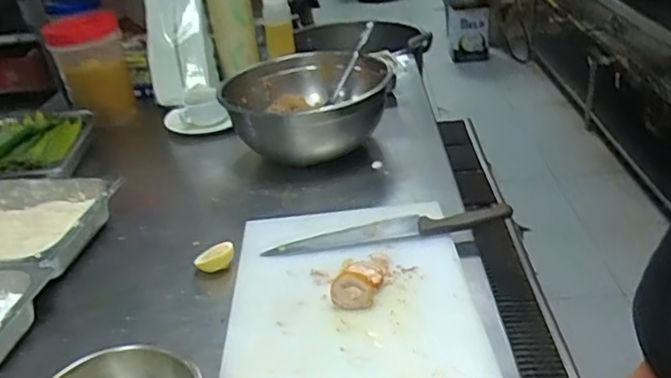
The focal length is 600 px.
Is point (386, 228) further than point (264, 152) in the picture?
No

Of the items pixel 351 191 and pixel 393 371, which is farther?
pixel 351 191

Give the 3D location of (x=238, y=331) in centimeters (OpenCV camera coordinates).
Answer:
(-11.9, 17.5, 74.0)

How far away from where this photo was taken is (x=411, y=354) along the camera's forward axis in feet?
2.25

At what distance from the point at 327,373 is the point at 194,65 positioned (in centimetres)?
108.9

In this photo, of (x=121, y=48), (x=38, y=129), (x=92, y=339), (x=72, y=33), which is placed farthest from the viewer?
(x=121, y=48)

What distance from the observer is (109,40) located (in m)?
1.80

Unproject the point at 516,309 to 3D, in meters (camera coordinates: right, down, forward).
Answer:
(0.653, 0.433, 2.176)

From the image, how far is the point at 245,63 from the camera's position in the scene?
5.901ft

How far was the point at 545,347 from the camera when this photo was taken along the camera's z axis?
203.2 centimetres

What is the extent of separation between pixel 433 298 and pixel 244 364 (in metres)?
0.25

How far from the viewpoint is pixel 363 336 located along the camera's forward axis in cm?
72.7

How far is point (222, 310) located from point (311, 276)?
0.420 ft

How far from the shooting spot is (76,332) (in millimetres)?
810

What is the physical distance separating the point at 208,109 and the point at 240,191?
0.32 m

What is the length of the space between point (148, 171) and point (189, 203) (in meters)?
0.19

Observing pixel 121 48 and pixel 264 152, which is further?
pixel 121 48

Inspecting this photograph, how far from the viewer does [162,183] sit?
1.20m

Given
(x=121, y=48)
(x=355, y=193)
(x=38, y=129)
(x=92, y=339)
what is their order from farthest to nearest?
(x=121, y=48), (x=38, y=129), (x=355, y=193), (x=92, y=339)

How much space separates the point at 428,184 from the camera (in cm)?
109.1

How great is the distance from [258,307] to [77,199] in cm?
53.2

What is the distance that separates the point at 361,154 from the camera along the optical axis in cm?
118.5

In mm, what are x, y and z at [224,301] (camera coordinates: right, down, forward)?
(-152, 154, 830)
